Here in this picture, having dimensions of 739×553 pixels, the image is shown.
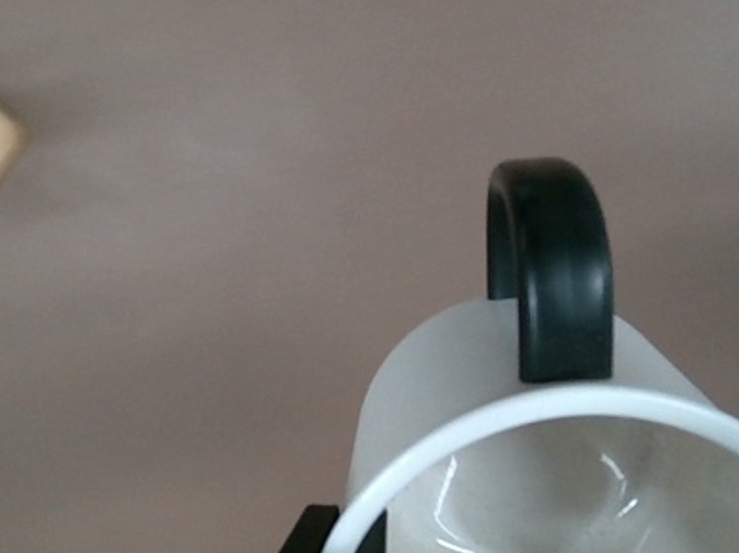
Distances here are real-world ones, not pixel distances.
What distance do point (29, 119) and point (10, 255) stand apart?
0.09 meters

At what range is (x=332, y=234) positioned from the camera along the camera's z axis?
485mm

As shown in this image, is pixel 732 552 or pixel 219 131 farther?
pixel 219 131

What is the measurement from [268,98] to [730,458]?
37.9 cm

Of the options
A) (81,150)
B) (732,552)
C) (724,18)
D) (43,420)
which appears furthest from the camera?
(43,420)

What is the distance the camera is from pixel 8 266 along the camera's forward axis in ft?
1.69

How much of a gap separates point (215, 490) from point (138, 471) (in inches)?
2.24

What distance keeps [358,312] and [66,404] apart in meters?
0.22

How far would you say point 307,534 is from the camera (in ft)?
0.48

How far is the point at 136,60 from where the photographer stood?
48.1 cm

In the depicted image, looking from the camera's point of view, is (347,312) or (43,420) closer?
(347,312)

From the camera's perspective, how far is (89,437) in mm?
527

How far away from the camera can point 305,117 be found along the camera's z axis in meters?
0.48

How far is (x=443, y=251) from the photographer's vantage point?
479 millimetres

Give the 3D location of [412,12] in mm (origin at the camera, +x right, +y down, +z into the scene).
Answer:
(26, -162, 458)

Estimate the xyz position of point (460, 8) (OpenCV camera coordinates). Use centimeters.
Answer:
(5.6, -16.3, 45.5)

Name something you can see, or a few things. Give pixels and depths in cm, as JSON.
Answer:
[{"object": "handle", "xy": [550, 266], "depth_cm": 12.1}]

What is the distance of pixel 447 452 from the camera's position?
0.12 m
